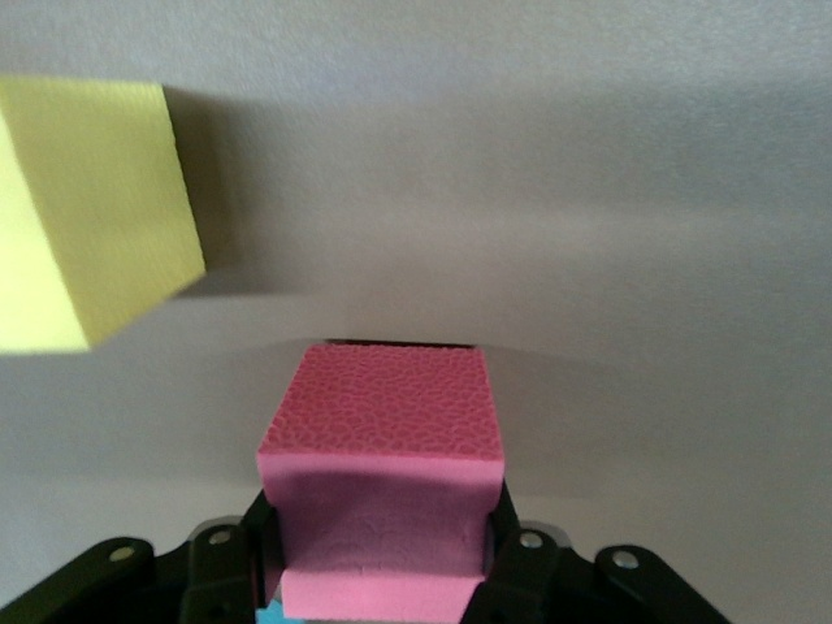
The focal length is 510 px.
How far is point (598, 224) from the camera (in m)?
0.16
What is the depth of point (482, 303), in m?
0.17
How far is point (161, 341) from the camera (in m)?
0.19
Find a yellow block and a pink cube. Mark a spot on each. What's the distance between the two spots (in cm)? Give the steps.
Yellow block: at (99, 243), depth ≈ 12.4 cm
Pink cube: at (380, 455), depth ≈ 12.0 cm
Gap across the image ≈ 8.7 cm
Depth gap = 12.4 - 12.0 = 0.4 cm
Distance = √(gap across the image² + depth gap²) = √(8.7² + 0.4²) = 8.7 cm
